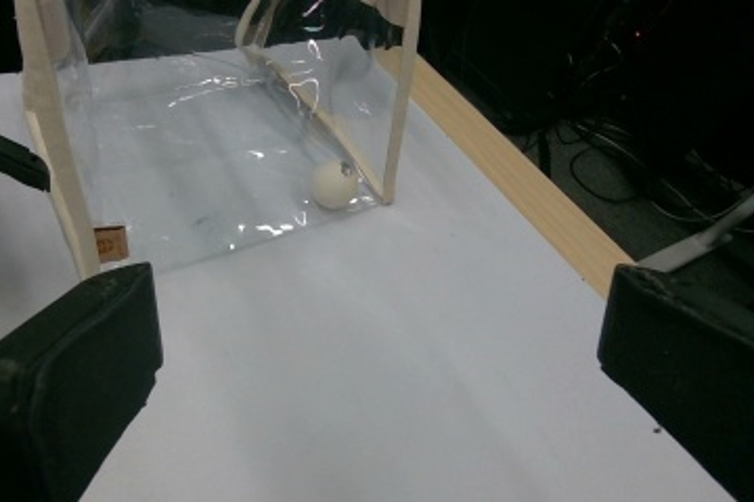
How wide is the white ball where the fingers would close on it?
Roughly 1.4 inches

